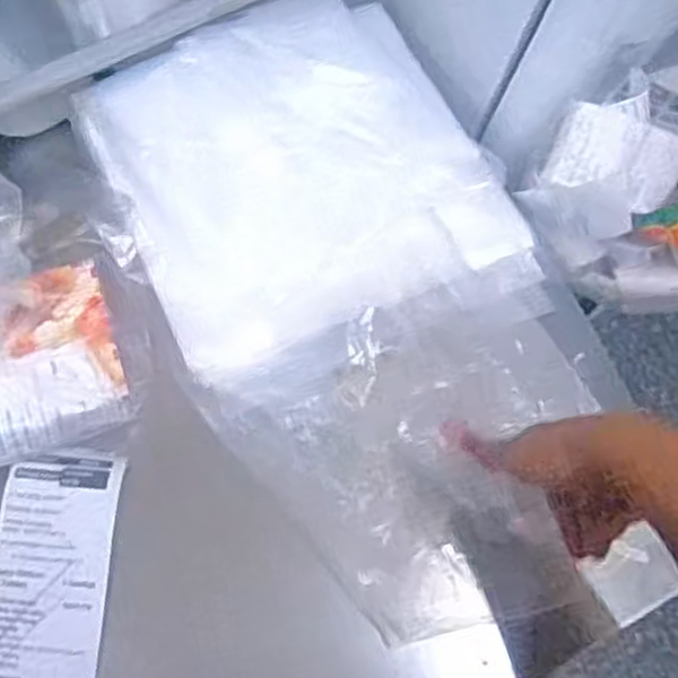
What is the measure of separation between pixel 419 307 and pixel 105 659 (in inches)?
12.94

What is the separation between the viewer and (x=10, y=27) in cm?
70.9

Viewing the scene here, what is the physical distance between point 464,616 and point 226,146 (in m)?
0.372

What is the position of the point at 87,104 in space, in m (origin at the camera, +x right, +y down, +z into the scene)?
(-0.209, -0.195, 0.650)

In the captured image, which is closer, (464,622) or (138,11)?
(464,622)

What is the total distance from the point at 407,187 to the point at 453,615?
0.311 metres

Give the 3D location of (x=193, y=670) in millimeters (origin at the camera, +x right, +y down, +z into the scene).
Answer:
(-95, 209, 549)

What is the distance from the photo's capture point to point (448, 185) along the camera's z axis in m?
0.674

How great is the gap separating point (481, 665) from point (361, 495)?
125 millimetres

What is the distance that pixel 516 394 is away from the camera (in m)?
0.645

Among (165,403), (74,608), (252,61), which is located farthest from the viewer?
(252,61)

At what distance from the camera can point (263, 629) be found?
0.567 metres

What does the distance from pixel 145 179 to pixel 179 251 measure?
0.215 ft

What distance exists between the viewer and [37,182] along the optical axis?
0.647 metres

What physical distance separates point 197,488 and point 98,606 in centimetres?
9.7

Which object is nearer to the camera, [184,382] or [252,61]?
[184,382]

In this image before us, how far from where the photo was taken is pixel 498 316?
2.208 feet

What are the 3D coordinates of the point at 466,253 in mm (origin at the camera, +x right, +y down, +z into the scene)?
(100, -70, 677)

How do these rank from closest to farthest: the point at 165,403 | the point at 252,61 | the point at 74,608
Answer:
the point at 74,608
the point at 165,403
the point at 252,61

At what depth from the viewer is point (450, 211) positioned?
67.5 centimetres

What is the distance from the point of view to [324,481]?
0.591 m

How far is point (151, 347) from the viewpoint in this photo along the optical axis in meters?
0.597

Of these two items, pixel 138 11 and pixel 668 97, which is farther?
pixel 138 11
